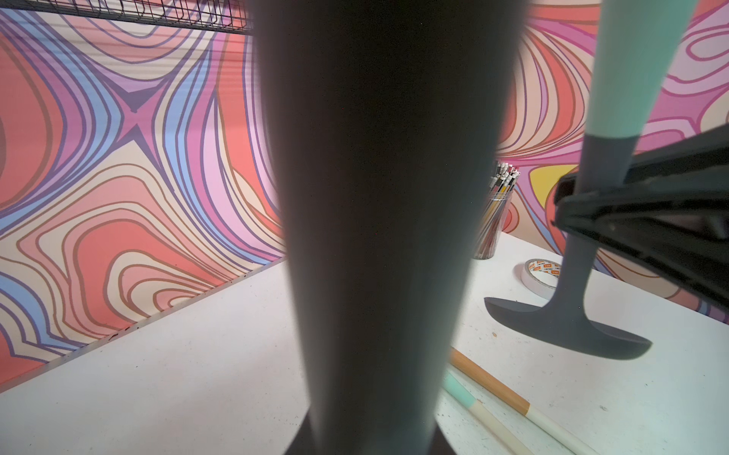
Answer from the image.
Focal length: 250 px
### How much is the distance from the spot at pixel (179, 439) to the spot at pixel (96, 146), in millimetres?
Approximately 356 millimetres.

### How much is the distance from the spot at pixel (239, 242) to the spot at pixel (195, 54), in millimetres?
Approximately 300 millimetres.

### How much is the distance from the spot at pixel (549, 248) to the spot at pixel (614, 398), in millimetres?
Approximately 389 millimetres.

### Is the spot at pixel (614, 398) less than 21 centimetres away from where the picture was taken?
Nope.

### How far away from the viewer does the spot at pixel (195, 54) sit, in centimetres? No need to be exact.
Approximately 38 centimetres.

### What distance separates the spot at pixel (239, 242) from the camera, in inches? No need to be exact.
Approximately 20 inches.

